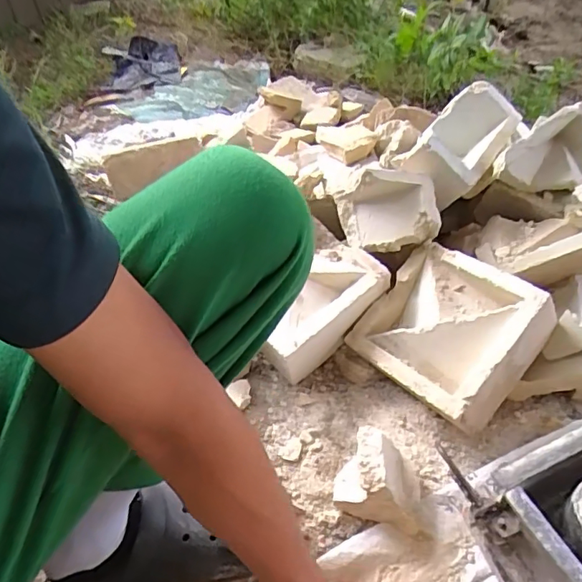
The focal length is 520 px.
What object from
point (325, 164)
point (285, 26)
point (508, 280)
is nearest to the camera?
point (508, 280)

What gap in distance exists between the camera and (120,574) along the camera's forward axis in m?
0.533

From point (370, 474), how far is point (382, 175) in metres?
0.403

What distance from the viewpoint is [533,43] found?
6.854ft

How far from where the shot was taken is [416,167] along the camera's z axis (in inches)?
29.46

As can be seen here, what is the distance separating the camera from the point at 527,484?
52.1cm

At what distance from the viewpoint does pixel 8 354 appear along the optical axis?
34.8 cm

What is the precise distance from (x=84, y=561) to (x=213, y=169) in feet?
1.312

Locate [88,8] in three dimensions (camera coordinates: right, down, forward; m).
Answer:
(-0.688, -0.958, 1.761)

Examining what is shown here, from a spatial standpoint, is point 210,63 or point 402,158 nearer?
point 402,158

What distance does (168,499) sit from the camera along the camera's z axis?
534 mm

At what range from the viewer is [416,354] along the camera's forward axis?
705 millimetres

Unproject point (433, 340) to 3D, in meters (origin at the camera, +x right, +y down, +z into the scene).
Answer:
(0.190, 0.066, 0.691)

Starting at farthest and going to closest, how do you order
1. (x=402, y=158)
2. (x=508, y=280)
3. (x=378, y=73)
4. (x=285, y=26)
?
(x=285, y=26), (x=378, y=73), (x=402, y=158), (x=508, y=280)

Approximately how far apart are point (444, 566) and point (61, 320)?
20.25 inches

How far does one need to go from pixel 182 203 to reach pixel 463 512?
0.505 metres

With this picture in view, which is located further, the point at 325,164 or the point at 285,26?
the point at 285,26

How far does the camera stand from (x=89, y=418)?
359mm

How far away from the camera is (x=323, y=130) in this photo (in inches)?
39.31

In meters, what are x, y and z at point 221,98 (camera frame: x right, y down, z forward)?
(-0.181, -0.499, 1.343)

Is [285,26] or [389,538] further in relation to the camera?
[285,26]

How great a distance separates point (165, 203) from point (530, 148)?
60.6 centimetres

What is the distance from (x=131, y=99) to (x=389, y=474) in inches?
46.26
